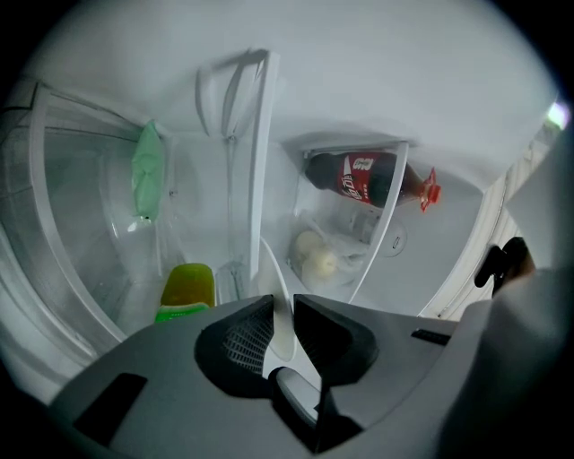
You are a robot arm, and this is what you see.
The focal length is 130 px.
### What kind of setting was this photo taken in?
Inside a white refrigerator

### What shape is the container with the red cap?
It is a rounded, roughly cylindrical bottle that narrows to a neck.

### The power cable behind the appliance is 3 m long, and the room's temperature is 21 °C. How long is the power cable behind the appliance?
3 m

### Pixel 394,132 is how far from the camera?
4.7 inches

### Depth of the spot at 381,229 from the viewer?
7.1 inches

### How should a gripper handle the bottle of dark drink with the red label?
Grip it gently but firmly around its body, and avoid shaking it.

